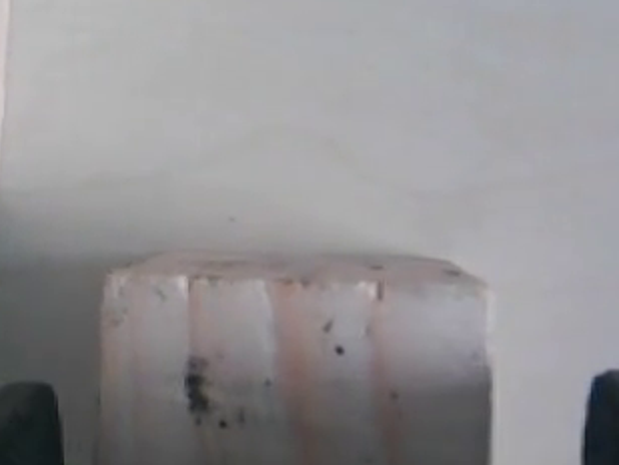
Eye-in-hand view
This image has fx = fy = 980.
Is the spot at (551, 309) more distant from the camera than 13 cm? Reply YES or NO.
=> YES
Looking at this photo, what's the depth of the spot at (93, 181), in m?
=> 0.174 m
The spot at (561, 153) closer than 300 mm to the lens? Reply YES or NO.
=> YES
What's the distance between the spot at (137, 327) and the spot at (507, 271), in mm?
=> 74 mm
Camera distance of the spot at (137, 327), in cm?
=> 12.4 cm
